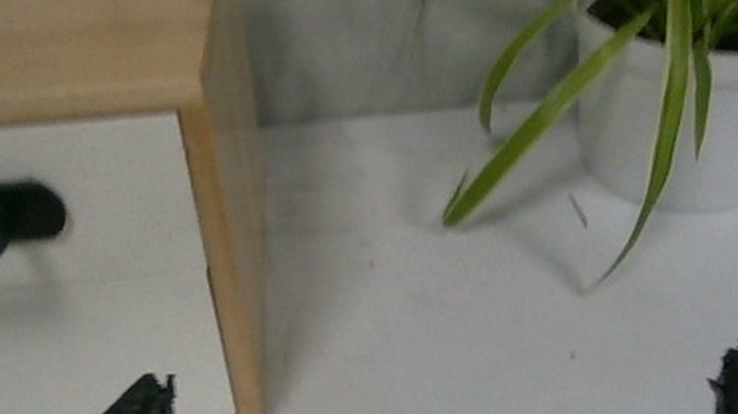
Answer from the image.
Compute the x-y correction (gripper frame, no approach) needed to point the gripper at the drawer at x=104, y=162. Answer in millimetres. 105 to the left, 78 down
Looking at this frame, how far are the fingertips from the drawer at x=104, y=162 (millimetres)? 247
